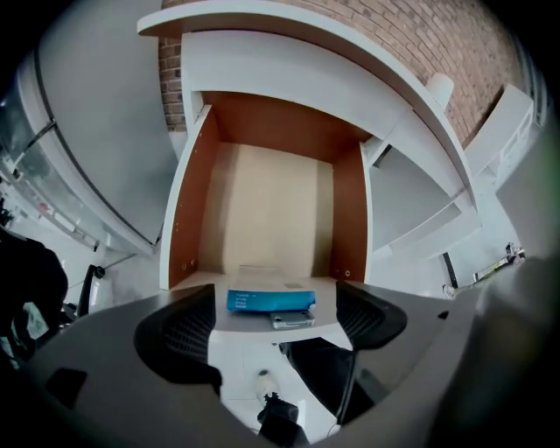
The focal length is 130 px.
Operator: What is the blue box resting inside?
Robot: An open drawer
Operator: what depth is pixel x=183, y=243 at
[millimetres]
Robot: 160 millimetres
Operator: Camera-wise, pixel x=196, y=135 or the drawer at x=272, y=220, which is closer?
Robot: pixel x=196, y=135
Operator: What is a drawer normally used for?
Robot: Storing things
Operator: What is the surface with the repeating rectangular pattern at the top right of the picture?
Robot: It is a brick wall.
